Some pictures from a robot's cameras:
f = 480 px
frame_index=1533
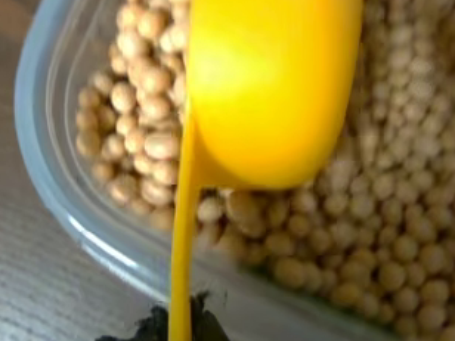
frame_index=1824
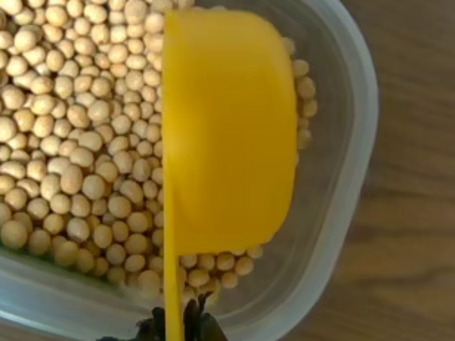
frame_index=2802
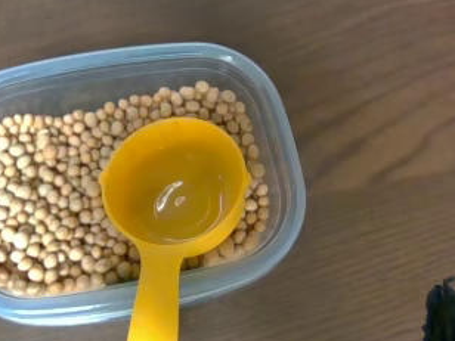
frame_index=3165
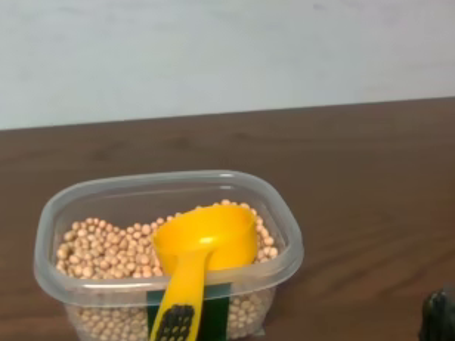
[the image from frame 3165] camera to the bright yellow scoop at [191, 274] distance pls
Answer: 24.4 cm
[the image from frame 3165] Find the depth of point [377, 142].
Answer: 58.2 cm
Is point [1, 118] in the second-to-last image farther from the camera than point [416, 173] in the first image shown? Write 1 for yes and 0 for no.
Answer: 1
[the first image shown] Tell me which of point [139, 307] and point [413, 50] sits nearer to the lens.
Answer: point [413, 50]
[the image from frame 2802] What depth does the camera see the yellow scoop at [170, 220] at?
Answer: 22.7 cm
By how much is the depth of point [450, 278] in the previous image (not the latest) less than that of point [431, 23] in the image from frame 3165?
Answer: 35.7 cm
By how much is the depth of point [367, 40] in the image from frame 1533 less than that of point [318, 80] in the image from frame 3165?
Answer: 52.3 cm
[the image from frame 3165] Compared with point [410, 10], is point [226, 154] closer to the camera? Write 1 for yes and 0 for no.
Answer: 1
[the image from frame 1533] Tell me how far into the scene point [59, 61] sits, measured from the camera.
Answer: 10.4 cm
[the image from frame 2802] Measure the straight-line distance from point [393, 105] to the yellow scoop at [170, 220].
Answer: 18.5 cm
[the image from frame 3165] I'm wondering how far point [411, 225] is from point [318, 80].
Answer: 28.0 cm
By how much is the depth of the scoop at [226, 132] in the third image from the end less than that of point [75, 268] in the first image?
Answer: 6.2 cm
